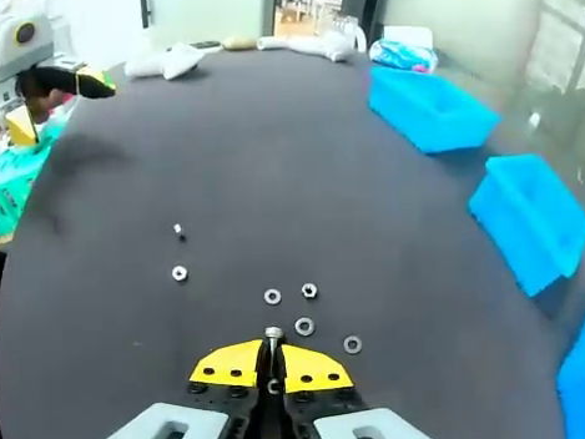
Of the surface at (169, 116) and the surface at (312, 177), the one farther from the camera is the surface at (169, 116).
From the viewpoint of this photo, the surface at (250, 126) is 248 mm away.
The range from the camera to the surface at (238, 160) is 212 mm.
